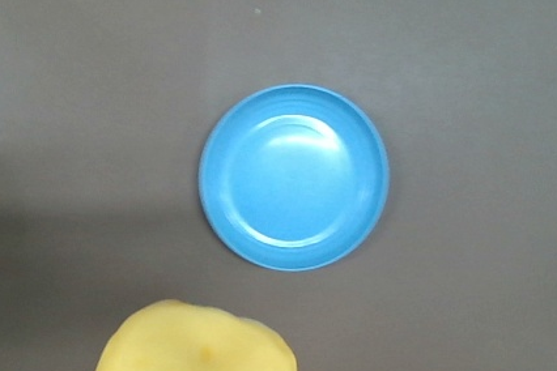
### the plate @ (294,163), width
202 millimetres

